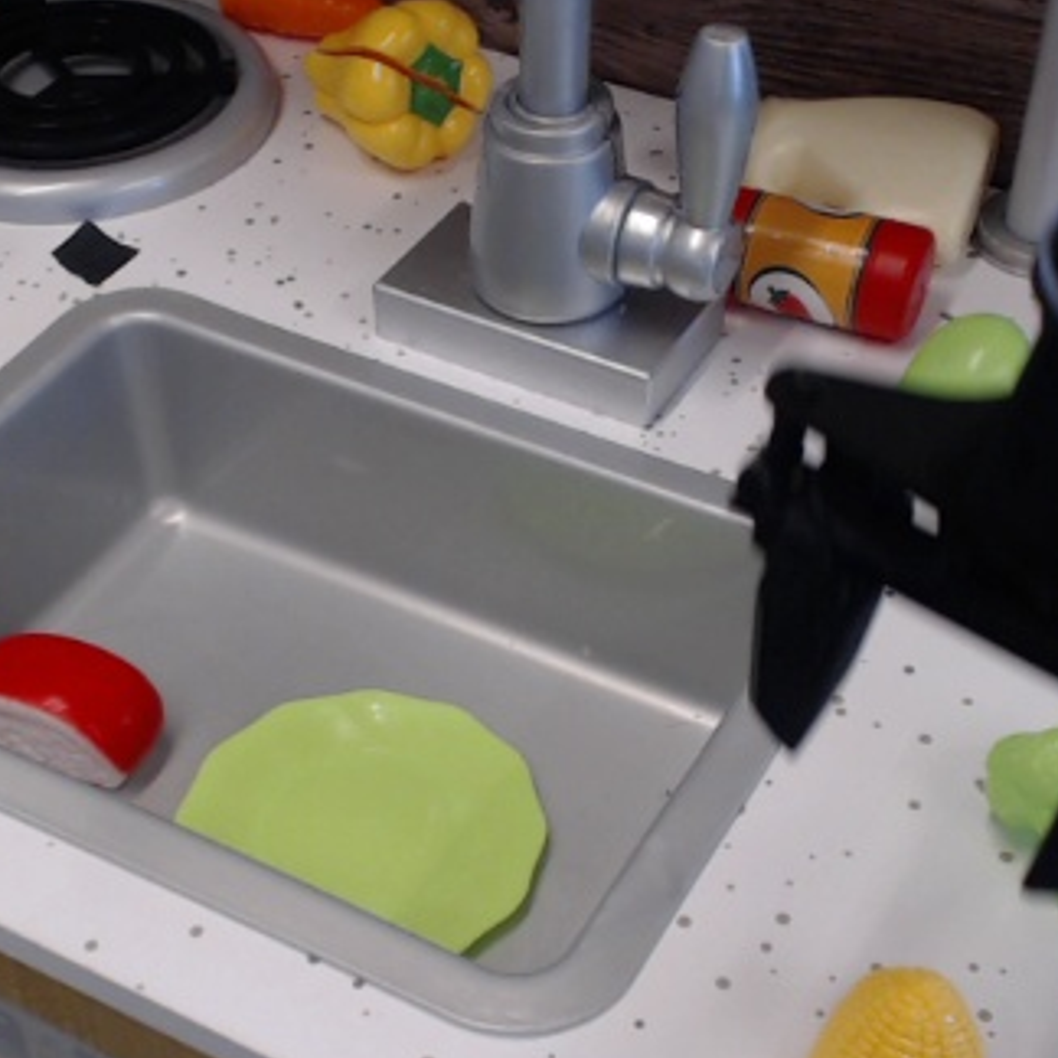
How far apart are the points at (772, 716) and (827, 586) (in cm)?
3.6
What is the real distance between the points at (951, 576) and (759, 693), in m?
0.044
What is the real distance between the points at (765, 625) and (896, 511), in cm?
2.9
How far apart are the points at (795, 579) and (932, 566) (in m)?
0.022
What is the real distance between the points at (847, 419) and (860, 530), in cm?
2.0
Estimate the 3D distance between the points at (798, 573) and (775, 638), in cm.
1.6
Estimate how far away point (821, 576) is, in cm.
32.2
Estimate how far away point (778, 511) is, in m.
0.331
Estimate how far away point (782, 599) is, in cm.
32.9
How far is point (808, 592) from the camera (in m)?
0.325
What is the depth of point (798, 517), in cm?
31.9
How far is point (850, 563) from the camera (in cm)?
31.8
